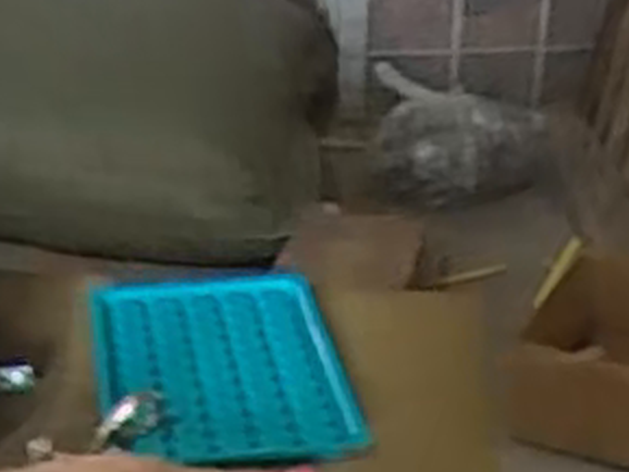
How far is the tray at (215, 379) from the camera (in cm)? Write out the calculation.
Edge pixels: (93, 374), (348, 374)
Actual span ≈ 10.3 cm
Apparent span = 348 - 93 = 255 px
Focal length ≈ 1300 px
Distance = focal length × actual span / apparent span = 1300 × 10.3 / 255 = 52.5 cm
